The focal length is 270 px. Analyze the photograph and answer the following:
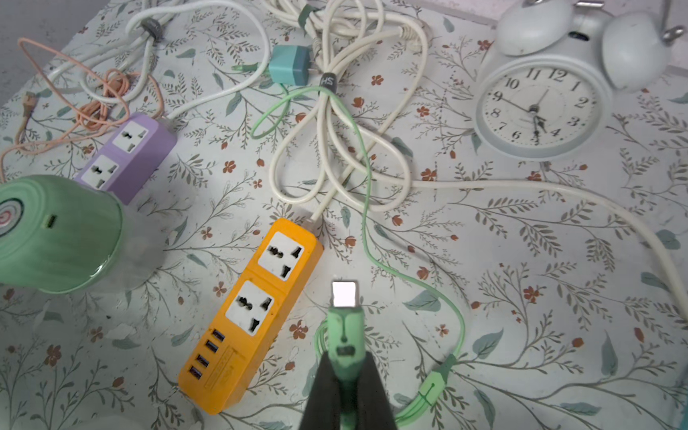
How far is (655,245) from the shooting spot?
0.229 meters

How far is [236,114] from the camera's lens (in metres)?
0.358

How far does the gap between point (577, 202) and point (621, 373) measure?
14.3 cm

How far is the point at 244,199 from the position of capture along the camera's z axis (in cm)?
31.4

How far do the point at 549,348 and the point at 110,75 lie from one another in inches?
24.77

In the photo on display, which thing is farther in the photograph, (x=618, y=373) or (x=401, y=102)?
(x=401, y=102)

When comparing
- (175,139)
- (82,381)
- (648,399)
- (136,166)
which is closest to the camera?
(648,399)

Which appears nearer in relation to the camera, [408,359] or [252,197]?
[408,359]

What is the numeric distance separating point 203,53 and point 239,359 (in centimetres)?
40.1

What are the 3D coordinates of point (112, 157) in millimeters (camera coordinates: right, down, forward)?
(-271, -62, 317)

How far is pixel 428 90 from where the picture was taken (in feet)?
1.102

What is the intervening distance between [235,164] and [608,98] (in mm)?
356

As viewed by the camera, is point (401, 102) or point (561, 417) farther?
point (401, 102)

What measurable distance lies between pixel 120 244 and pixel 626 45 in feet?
1.349

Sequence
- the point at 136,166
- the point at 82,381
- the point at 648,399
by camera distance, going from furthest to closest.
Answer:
1. the point at 136,166
2. the point at 82,381
3. the point at 648,399

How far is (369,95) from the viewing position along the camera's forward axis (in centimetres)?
34.4

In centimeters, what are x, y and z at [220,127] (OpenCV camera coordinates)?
(-16.1, -10.6, 35.4)

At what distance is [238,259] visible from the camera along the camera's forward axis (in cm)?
29.0

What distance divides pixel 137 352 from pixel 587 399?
0.407 metres

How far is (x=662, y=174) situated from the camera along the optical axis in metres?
0.268

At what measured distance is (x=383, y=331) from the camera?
25.0cm

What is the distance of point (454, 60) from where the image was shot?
347 mm

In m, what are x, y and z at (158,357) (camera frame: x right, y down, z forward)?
(-0.182, 0.130, 0.266)
